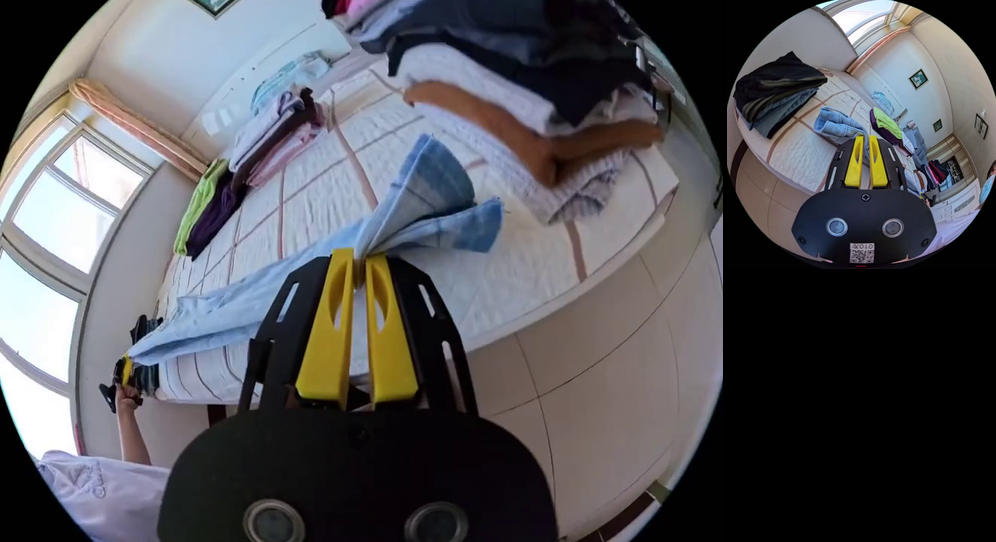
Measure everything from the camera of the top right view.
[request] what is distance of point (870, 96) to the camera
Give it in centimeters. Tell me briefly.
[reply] The distance from the camera to point (870, 96) is 188 centimeters.
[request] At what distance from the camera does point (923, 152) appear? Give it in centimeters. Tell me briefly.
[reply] Measured from the camera, point (923, 152) is 342 centimeters away.
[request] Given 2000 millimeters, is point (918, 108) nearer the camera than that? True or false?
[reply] false
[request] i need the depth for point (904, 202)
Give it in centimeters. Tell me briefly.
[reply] Looking through the camera, point (904, 202) is about 4 centimeters away.
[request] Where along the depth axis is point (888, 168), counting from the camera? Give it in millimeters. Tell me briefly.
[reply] The estimated depth of point (888, 168) from the camera is 73 millimeters.
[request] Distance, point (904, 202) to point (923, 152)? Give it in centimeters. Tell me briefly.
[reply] Point (923, 152) lies at a distance from point (904, 202) of about 478 centimeters.
